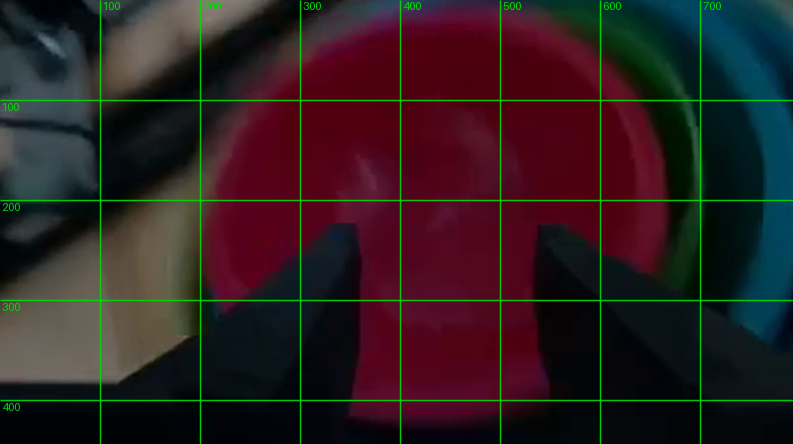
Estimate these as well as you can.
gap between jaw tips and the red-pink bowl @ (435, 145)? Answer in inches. Around 4 inches, I'd say.
